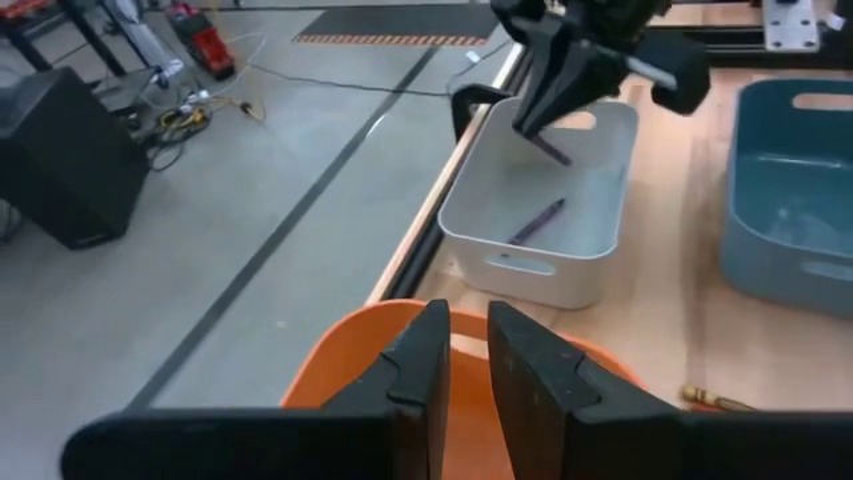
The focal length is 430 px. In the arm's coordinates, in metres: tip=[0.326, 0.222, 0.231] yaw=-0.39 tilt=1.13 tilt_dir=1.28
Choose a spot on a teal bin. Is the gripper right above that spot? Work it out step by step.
Teal bin: at (787, 255)
Spot straight below the gripper: below the picture
Gap right in the picture ~ 0.196 m
Gap up in the picture ~ 0.130 m
Picture right, in the arm's axes = (cos(yaw), sin(yaw)) = (cos(-0.39), sin(-0.39)) = (0.925, -0.380)
Picture up, in the arm's axes = (-sin(yaw), cos(yaw)) = (0.380, 0.925)
Move = gap right * picture right + gap up * picture up = 0.196 * (0.925, -0.380) + 0.130 * (0.380, 0.925) = (0.231, 0.046) m
New position = tip + move = (0.326, 0.222) + (0.231, 0.046) = (0.557, 0.268) m
Distance to move = sqrt(0.231**2 + 0.046**2) = 0.236 m
Lined up (within 0.02 m)? 0.236 >= 0.02, so no
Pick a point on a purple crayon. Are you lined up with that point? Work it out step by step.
Purple crayon: at (555, 207)
Spot straight below the gripper: below the picture
Gap right in the picture ~ 0.069 m
Gap up in the picture ~ 0.265 m
Picture right, in the arm's axes = (cos(yaw), sin(yaw)) = (cos(-0.39), sin(-0.39)) = (0.925, -0.380)
Picture up, in the arm's axes = (-sin(yaw), cos(yaw)) = (0.380, 0.925)
Move = gap right * picture right + gap up * picture up = 0.069 * (0.925, -0.380) + 0.265 * (0.380, 0.925) = (0.165, 0.219) m
New position = tip + move = (0.326, 0.222) + (0.165, 0.219) = (0.491, 0.441) m
Distance to move = sqrt(0.165**2 + 0.219**2) = 0.274 m
Lined up (within 0.02 m)? 0.274 >= 0.02, so no
